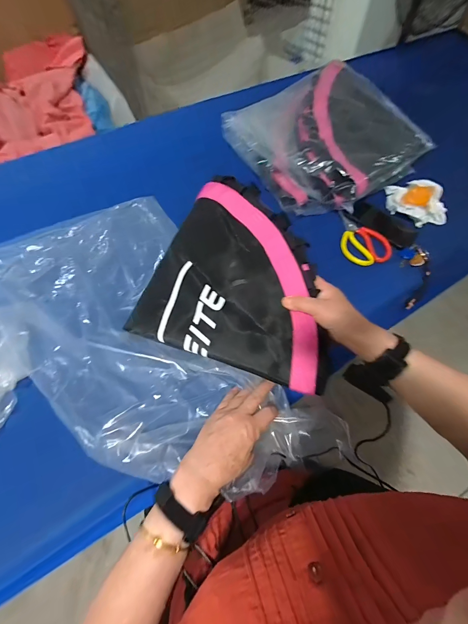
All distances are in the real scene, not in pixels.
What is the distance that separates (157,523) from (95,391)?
24.8 centimetres

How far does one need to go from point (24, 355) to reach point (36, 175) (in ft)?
1.95

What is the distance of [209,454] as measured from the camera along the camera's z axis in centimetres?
35.5

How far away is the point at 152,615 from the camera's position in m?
0.27

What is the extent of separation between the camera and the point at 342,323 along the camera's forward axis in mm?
400

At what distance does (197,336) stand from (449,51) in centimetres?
212.3

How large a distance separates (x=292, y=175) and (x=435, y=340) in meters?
1.23

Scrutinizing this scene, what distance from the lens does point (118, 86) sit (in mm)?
1491

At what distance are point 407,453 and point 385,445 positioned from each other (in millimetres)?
249

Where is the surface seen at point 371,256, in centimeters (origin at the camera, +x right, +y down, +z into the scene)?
(31.4, -12.6, 61.6)

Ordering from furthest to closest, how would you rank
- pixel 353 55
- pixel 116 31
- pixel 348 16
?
pixel 353 55, pixel 348 16, pixel 116 31

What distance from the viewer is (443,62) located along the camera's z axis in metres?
1.49

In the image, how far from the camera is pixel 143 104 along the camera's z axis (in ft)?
4.90

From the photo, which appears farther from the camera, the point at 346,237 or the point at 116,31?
the point at 116,31

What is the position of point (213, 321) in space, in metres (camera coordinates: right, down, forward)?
(-0.035, 0.016, 0.469)

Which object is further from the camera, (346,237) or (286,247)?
(346,237)

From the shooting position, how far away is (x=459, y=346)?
137.9 cm

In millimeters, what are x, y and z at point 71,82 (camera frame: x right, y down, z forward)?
(-905, -1281, 1505)

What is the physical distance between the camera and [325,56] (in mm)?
1653

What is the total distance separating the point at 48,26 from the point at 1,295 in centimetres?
216.9

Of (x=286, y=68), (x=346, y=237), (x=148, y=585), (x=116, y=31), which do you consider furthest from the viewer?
(x=286, y=68)

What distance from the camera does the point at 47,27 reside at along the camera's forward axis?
1663 mm

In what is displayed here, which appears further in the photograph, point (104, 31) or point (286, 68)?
point (286, 68)
